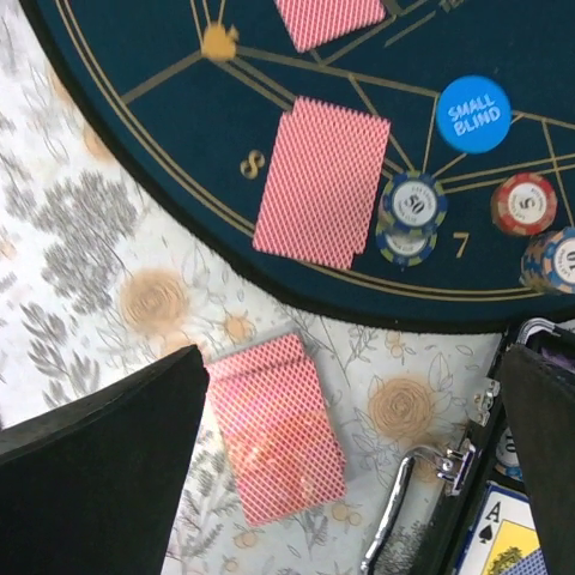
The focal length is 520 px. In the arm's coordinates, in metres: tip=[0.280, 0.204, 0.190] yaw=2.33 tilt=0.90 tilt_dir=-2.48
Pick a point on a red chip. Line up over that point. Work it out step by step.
Red chip: pixel (524, 200)
Spot straight below the gripper: (320, 327)
Offset right in the picture: about 0.130 m
Offset up in the picture: about 0.081 m
Picture right, in the arm's axes = (cos(yaw), sin(yaw)) = (cos(2.33), sin(2.33)) = (-0.688, 0.725)
Picture up, in the arm's axes = (-sin(yaw), cos(yaw)) = (-0.725, -0.688)
Move = offset right * picture right + offset up * picture up = 0.130 * (-0.688, 0.725) + 0.081 * (-0.725, -0.688) = (-0.148, 0.039) m
Target = tip + move = (0.280, 0.204) + (-0.148, 0.039) = (0.132, 0.243) m
Length of the move = sqrt((-0.148)^2 + 0.039^2) = 0.153 m
Lined up already (within 0.02 m)? 0.153 >= 0.02, so no
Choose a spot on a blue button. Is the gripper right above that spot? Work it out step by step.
Blue button: pixel (474, 110)
Spot straight below the gripper: (320, 327)
Offset right in the picture: about 0.100 m
Offset up in the picture: about 0.141 m
Picture right, in the arm's axes = (cos(yaw), sin(yaw)) = (cos(2.33), sin(2.33)) = (-0.688, 0.725)
Picture up, in the arm's axes = (-sin(yaw), cos(yaw)) = (-0.725, -0.688)
Move = offset right * picture right + offset up * picture up = 0.100 * (-0.688, 0.725) + 0.141 * (-0.725, -0.688) = (-0.171, -0.025) m
Target = tip + move = (0.280, 0.204) + (-0.171, -0.025) = (0.109, 0.179) m
Length of the move = sqrt((-0.171)^2 + (-0.025)^2) = 0.173 m
Lined up (within 0.02 m)? 0.173 >= 0.02, so no
